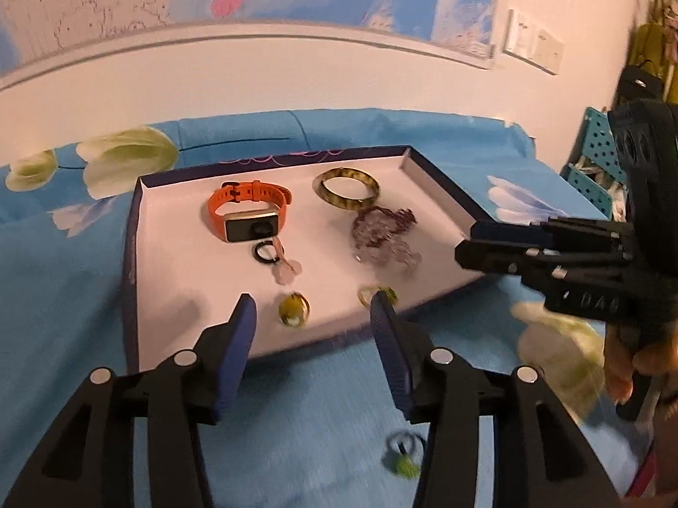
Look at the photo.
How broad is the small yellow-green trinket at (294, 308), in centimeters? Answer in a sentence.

The width of the small yellow-green trinket at (294, 308) is 1.9 centimeters.

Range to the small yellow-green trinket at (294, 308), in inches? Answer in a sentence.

The small yellow-green trinket at (294, 308) is at a depth of 7.2 inches.

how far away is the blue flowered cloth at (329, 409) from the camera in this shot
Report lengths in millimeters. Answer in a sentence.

The blue flowered cloth at (329, 409) is at a depth of 142 millimeters.

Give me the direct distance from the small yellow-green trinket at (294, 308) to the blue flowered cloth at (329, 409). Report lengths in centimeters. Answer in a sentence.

A string stretched from the small yellow-green trinket at (294, 308) to the blue flowered cloth at (329, 409) would measure 6.6 centimeters.

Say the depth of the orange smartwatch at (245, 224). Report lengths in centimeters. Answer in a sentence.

From the viewpoint of this photo, the orange smartwatch at (245, 224) is 22.1 centimeters away.

